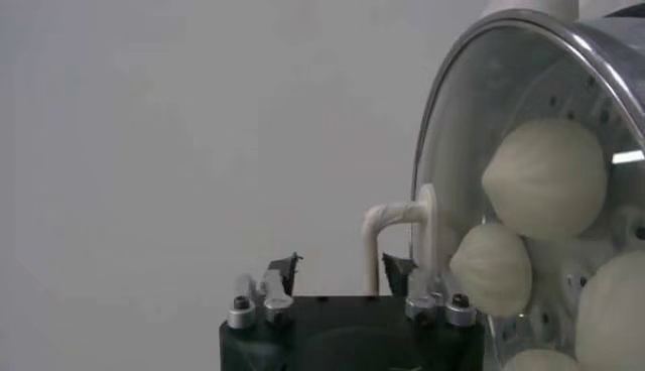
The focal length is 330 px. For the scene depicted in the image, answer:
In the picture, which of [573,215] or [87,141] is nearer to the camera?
[573,215]

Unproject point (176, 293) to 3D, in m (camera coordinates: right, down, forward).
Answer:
(-0.242, 0.175, 0.541)

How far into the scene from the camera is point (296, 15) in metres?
0.57

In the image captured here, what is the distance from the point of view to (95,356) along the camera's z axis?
1.746ft

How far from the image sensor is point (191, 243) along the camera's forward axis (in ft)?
1.80

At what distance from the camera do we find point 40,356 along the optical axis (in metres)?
0.53

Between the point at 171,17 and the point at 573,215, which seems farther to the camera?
the point at 171,17

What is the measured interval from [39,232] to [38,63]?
282 millimetres

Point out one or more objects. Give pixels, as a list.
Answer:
- buns (544, 179)
- glass (474, 92)

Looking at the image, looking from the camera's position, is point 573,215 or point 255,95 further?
point 255,95

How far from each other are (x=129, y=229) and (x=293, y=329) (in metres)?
0.50

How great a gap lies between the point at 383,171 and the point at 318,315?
0.42m

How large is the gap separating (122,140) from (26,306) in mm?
308

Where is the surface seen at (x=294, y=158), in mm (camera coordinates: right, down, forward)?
(-50, -47, 561)

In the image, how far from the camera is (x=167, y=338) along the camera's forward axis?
53.6cm

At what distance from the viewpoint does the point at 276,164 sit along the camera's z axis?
22.02 inches

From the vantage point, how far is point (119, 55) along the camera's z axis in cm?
55.4

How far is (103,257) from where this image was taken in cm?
54.0
